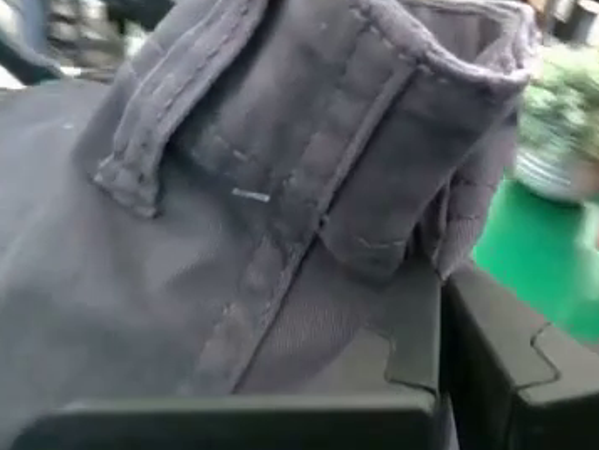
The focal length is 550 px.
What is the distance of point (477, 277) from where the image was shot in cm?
9.0

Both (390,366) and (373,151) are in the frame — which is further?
(373,151)

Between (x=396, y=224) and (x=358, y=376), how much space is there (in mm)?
40

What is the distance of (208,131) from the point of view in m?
0.110

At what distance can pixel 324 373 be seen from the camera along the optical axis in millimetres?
64

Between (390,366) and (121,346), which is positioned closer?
(390,366)

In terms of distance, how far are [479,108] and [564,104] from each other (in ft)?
1.267

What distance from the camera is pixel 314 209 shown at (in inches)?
4.07

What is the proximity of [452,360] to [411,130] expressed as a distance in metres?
0.039

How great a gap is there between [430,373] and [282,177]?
0.181 feet

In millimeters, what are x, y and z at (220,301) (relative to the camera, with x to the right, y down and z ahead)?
(-15, 15, 112)

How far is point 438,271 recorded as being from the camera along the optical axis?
0.094m

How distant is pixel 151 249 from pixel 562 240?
40.7 centimetres

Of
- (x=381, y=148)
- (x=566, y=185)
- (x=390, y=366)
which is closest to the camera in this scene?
(x=390, y=366)

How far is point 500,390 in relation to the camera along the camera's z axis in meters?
0.064

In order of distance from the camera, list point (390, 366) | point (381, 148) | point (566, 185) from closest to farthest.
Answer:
point (390, 366) → point (381, 148) → point (566, 185)

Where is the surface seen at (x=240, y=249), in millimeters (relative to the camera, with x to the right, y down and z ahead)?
(-11, 5, 113)

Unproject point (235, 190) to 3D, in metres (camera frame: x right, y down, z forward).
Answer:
(-0.012, -0.007, 0.111)

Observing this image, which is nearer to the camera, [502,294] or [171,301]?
[502,294]

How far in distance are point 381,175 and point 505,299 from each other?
0.099ft

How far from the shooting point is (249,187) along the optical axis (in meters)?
0.110

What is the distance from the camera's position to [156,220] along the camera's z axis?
0.116 meters

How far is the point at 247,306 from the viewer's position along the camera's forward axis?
0.363ft
